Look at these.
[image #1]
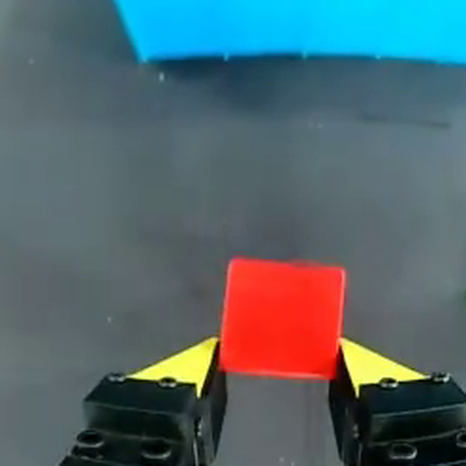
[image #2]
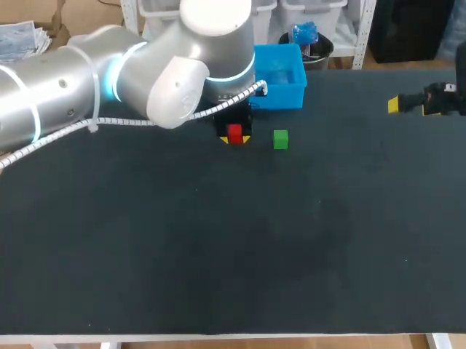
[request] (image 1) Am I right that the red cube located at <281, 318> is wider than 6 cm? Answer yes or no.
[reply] no
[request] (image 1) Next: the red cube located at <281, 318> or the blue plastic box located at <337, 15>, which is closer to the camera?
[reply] the red cube
